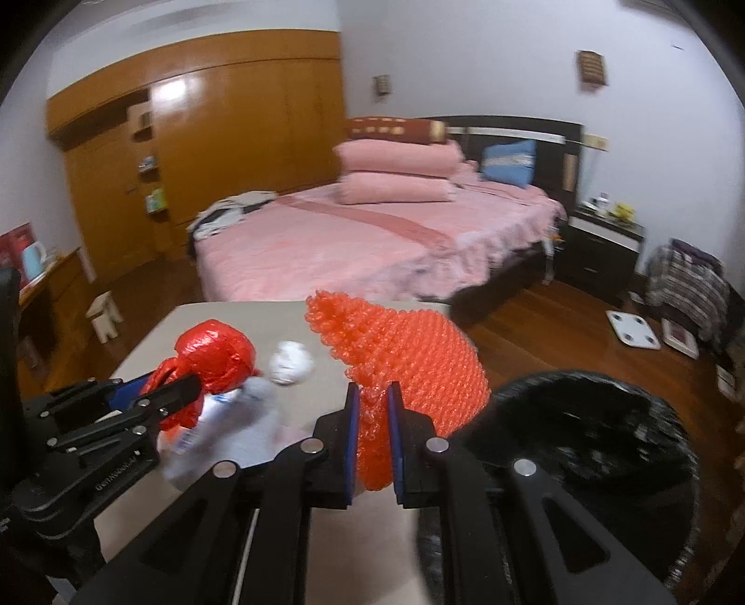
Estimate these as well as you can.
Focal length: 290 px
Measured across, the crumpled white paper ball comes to 5.4 cm.
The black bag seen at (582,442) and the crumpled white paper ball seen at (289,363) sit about 41.7 cm from each other.
